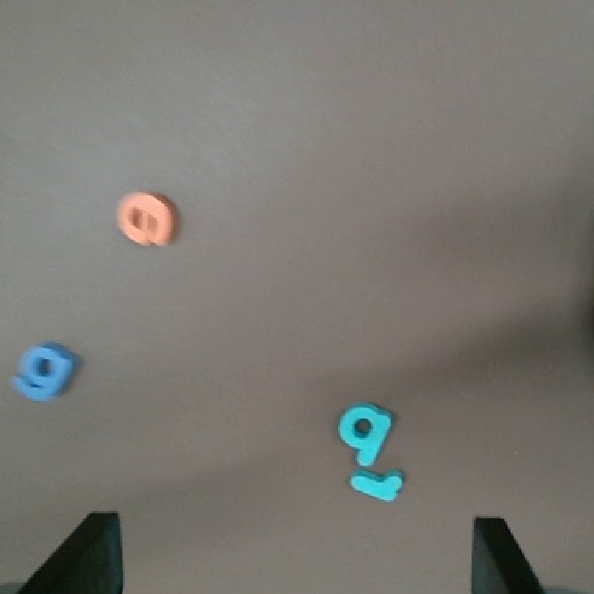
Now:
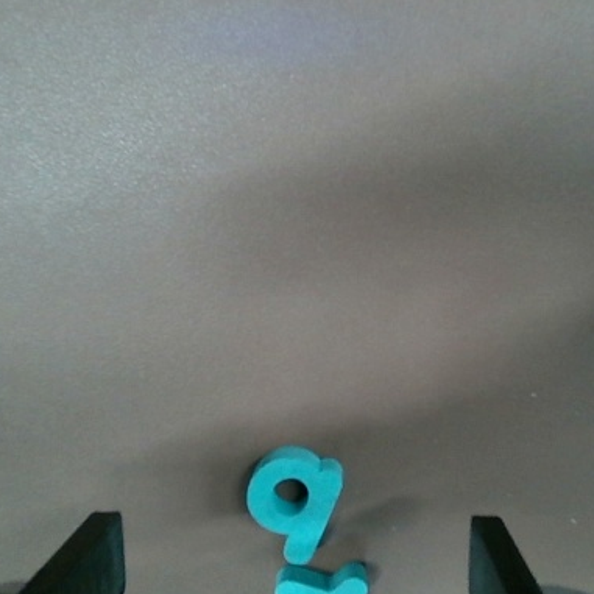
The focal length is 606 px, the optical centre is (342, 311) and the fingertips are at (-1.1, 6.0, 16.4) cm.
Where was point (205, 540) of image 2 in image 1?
[315, 449]
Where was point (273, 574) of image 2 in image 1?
[350, 471]
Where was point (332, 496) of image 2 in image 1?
[385, 429]
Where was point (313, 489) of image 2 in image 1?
[375, 425]
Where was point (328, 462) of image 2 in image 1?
[384, 412]
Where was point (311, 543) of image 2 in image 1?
[372, 455]
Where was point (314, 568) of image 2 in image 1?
[372, 470]
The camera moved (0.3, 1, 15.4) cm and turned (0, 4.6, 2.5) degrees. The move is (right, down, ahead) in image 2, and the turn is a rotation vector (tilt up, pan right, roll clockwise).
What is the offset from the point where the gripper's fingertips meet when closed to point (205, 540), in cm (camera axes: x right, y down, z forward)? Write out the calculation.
In image 1: (315, 449)
Lens distortion: small
With the camera's turn undone = (315, 449) rotated by (0, -4.6, -2.5) degrees = (272, 452)
Parallax in y = 452 - 540 = -88 px
Pixels from centre = 452 - 311 = 141 px
Depth = (focal length × move down - pixels from centre × move ahead) / parallax = (606 × 1 - 141 × 15.4) / (-88) = (606 - 2171.4) / (-88) = -1565.4 / (-88) = 17.8 cm
Right of the camera = (x - centre x) × depth / focal length = (205 - 342) × 17.8 / 606 = -4.0 cm
Down from the camera = (y - centre y) × depth / focal length = (540 - 311) × 17.8 / 606 = 6.7 cm
From the fingertips = (right, down, depth) - fingertips = (-4.0, 6.7, 17.8) - (-1.1, 6.0, 16.4) = (-2.9, 0.7, 1.4) cm
Is that point where the fingertips would close? maybe
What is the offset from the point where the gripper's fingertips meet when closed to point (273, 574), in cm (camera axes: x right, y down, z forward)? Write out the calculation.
In image 1: (350, 471)
Lens distortion: small
With the camera's turn undone = (350, 471) rotated by (0, -4.6, -2.5) degrees = (308, 472)
Parallax in y = 472 - 574 = -102 px
Pixels from centre = 472 - 311 = 161 px
Depth = (focal length × move down - pixels from centre × move ahead) / parallax = (606 × 1 - 161 × 15.4) / (-102) = (606 - 2479.4) / (-102) = -1873.4 / (-102) = 18.4 cm
Right of the camera = (x - centre x) × depth / focal length = (273 - 342) × 18.4 / 606 = -2.1 cm
Down from the camera = (y - centre y) × depth / focal length = (574 - 311) × 18.4 / 606 = 8.0 cm
From the fingertips = (right, down, depth) - fingertips = (-2.1, 8.0, 18.4) - (-1.1, 6.0, 16.4) = (-1.0, 2.0, 2.0) cm
Is that point where the fingertips would close? no
